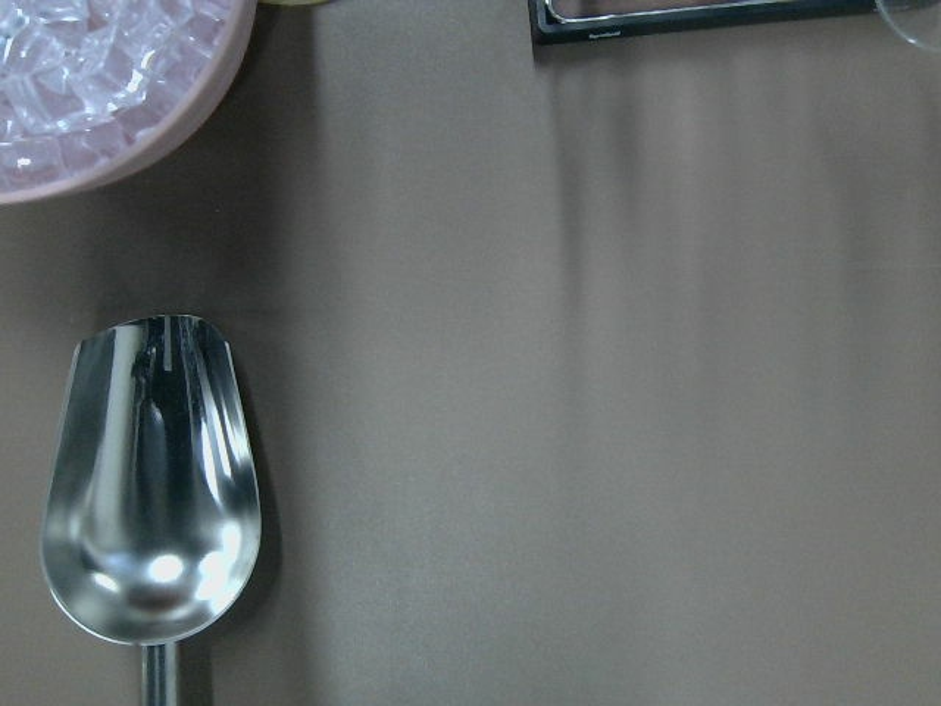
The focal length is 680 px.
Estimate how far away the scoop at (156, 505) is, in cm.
30.6
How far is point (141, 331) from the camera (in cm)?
32.0
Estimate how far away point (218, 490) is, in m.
0.322
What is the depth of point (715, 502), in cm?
36.3
